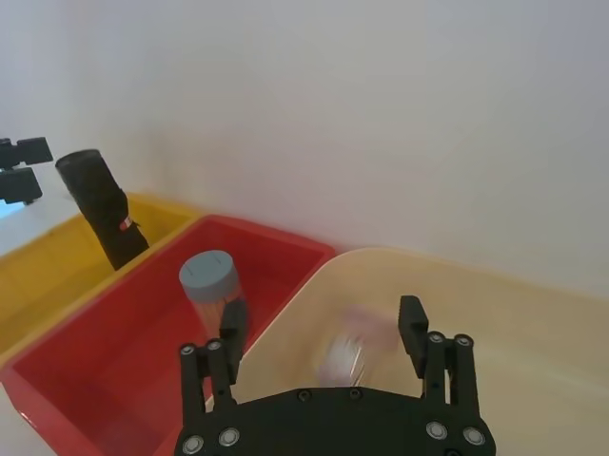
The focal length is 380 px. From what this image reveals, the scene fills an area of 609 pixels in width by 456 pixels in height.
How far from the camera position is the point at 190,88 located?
14.92 inches

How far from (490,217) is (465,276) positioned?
0.053 metres

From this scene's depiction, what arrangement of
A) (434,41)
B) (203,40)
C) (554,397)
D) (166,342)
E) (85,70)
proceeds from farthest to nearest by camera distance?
(85,70) → (166,342) → (203,40) → (554,397) → (434,41)

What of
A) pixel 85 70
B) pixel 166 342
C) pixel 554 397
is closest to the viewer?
pixel 554 397

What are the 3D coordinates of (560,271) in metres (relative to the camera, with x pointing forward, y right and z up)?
(0.277, 0.191, -0.033)

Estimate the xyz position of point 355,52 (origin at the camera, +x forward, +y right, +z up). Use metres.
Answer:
(0.269, 0.037, 0.126)

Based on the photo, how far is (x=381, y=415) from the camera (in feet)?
0.342

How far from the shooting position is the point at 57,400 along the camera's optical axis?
1.071 ft

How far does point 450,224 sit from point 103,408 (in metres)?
0.340

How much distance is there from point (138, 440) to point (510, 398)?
11.75 inches

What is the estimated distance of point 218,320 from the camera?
349mm

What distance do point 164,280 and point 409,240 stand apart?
0.257 m

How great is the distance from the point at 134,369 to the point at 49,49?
0.423 m

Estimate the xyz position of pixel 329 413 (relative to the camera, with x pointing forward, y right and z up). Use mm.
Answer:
(106, 7, -53)

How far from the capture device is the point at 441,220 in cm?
30.8

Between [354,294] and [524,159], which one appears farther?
[354,294]

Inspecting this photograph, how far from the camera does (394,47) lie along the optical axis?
0.830ft

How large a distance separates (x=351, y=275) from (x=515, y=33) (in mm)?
221

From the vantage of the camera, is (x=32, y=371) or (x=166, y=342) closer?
(x=32, y=371)

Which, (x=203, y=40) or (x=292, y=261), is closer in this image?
(x=203, y=40)

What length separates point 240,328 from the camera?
0.155m

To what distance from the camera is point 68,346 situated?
1.081 ft

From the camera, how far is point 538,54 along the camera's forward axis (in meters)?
0.214
